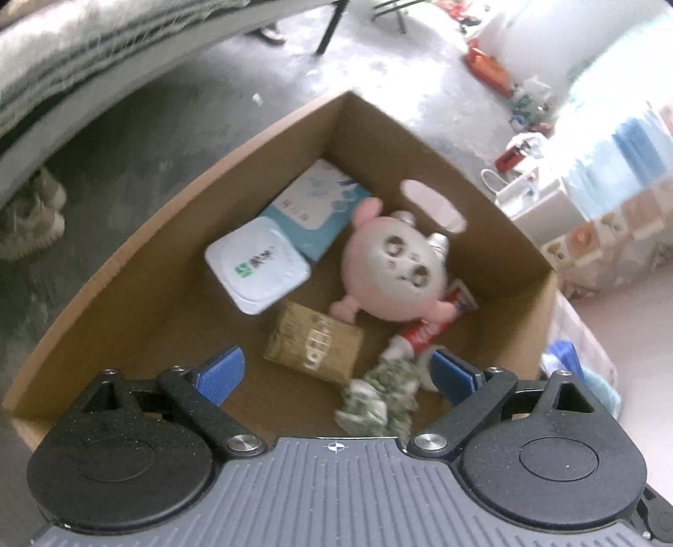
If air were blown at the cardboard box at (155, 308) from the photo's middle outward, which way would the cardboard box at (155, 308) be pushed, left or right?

Left

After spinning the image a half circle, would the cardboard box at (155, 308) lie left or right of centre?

Right

